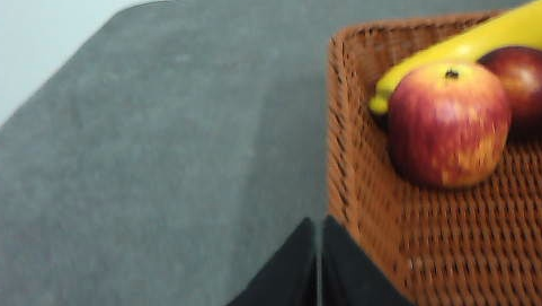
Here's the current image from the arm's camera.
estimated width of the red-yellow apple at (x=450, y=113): 66 mm
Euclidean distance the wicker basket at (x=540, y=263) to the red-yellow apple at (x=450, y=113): 87 mm
